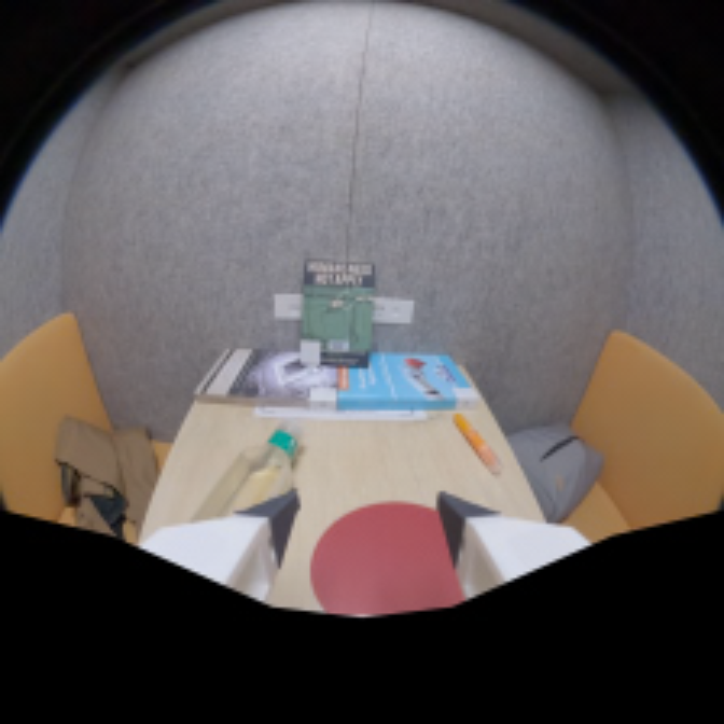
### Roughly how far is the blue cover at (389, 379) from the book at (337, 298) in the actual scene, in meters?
0.184 meters

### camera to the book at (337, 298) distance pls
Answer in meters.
0.536 meters

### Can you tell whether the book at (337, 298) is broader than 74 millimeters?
Yes

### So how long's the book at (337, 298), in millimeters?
198 millimeters

